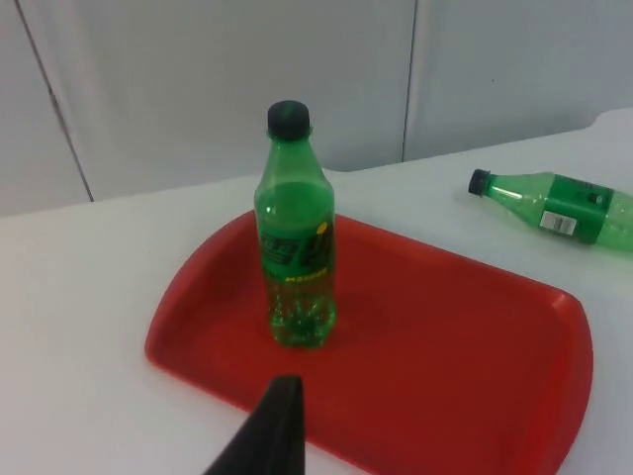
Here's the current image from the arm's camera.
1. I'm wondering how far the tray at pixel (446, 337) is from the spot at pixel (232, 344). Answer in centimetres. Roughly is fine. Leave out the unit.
20
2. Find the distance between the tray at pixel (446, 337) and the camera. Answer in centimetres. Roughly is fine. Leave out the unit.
57
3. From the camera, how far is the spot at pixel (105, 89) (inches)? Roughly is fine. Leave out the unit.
25
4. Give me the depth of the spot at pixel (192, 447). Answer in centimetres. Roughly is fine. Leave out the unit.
49
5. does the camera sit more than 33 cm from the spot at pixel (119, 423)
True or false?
true
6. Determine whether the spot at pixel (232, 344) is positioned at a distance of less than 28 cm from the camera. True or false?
false
